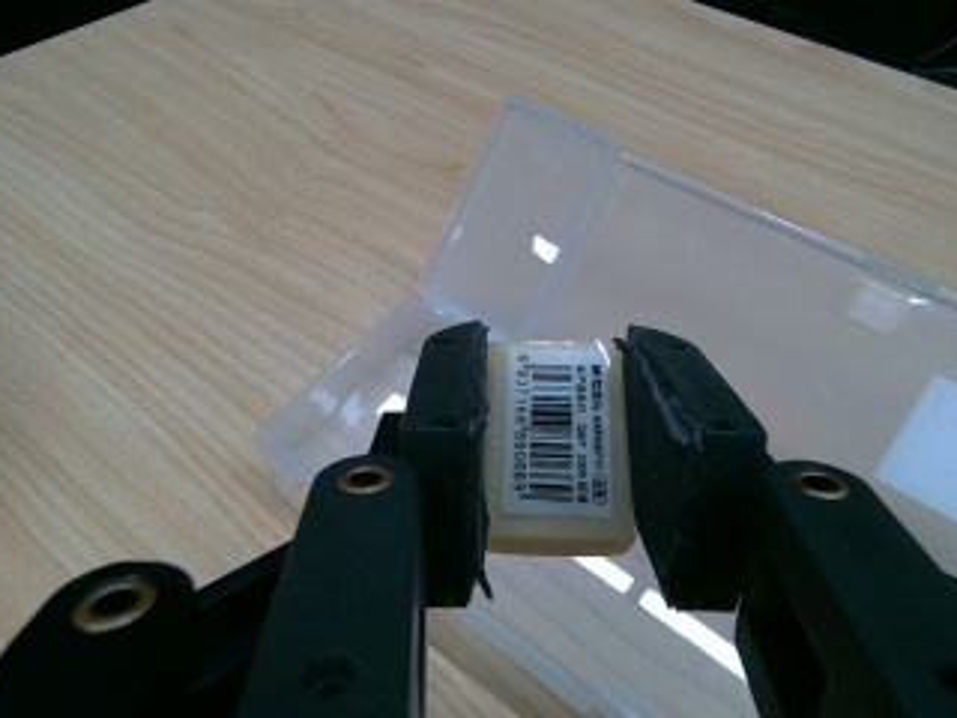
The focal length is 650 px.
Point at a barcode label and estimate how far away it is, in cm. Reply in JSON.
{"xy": [557, 447], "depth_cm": 9.5}
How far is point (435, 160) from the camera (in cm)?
30.2
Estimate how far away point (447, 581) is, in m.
0.080
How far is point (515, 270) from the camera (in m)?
0.213
